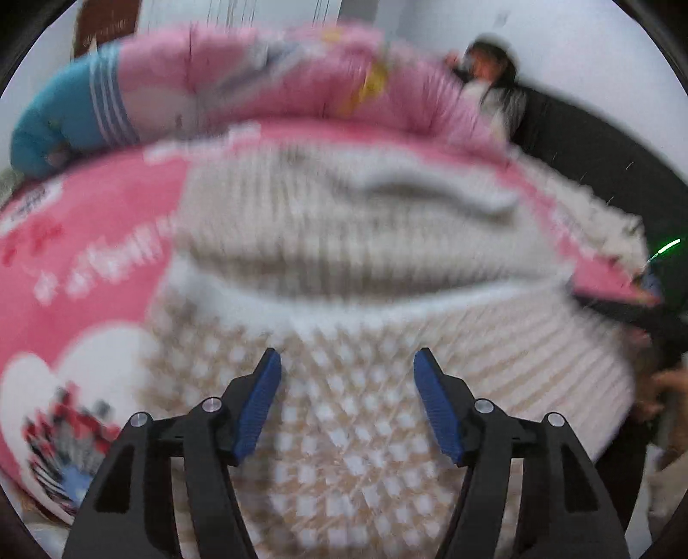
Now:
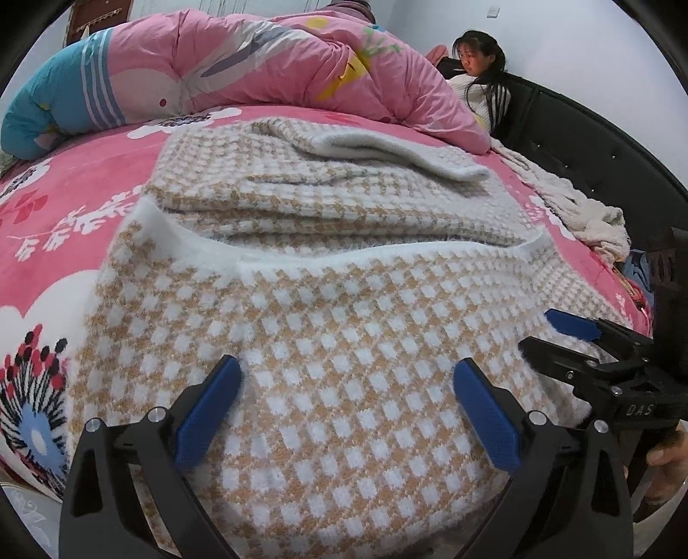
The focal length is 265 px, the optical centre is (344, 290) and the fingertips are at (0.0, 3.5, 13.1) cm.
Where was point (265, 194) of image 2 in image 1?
[312, 251]
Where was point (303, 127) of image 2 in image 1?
[335, 165]
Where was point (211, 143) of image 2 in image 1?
[242, 181]
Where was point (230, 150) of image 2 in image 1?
[263, 191]
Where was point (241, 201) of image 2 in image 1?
[286, 256]
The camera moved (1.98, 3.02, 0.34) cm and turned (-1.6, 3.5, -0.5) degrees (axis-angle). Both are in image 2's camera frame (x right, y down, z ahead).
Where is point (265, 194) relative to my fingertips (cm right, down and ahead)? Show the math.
Same point in image 1: (312, 251)
Lens distortion: too large to triangulate
Depth by eye ≈ 15.4 cm
Right of the camera ≈ -4.9 cm
Down from the camera ≈ -6.0 cm
From the fingertips = (right, down, depth) − fingertips = (-4.9, -6.0, 15.4) − (0.0, 3.5, 13.1) = (-4.9, -9.5, 2.3) cm
Between the fingers? no
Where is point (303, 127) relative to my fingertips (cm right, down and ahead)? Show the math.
Same point in image 1: (335, 165)
Lens distortion: too large to triangulate
Depth by eye ≈ 23.9 cm
Right of the camera ≈ -4.3 cm
Down from the camera ≈ -17.2 cm
From the fingertips = (right, down, depth) − fingertips = (-4.3, -17.2, 23.9) − (0.0, 3.5, 13.1) = (-4.3, -20.7, 10.8) cm
Between the fingers? no
